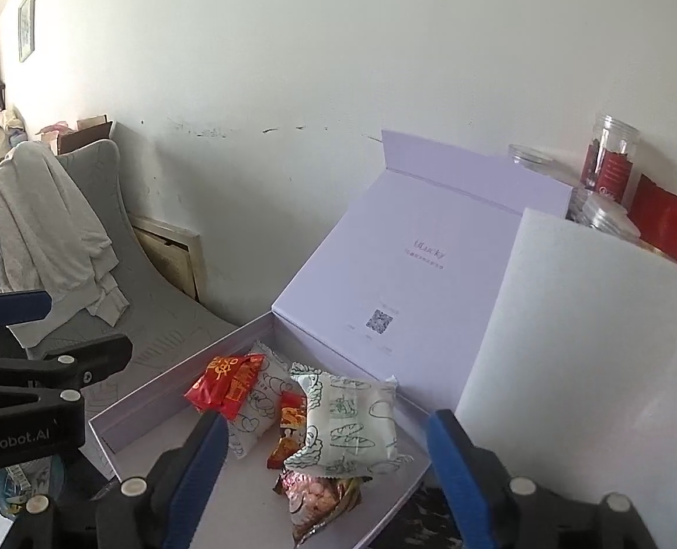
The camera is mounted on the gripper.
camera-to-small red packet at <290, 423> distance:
28.6 cm
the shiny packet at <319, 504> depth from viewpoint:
20.9 cm
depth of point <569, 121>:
35.5 cm
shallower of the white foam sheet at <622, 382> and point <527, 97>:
the white foam sheet at <622, 382>
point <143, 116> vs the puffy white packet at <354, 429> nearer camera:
the puffy white packet at <354, 429>
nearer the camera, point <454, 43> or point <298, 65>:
point <454, 43>
